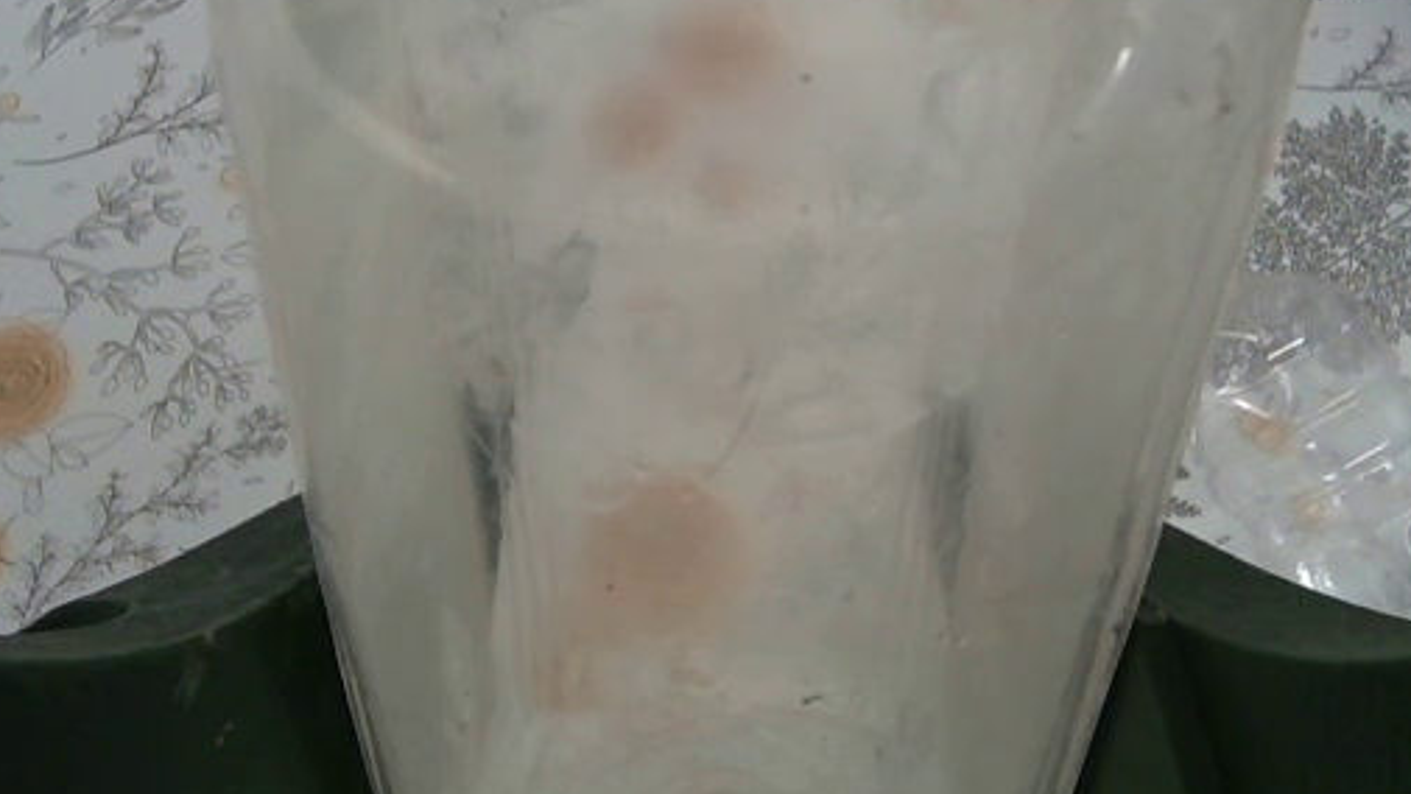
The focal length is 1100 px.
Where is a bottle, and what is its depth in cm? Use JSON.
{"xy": [761, 6], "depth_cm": 30.2}
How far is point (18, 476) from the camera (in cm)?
34.4
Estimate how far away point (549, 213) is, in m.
0.306
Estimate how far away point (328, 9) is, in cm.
32.3
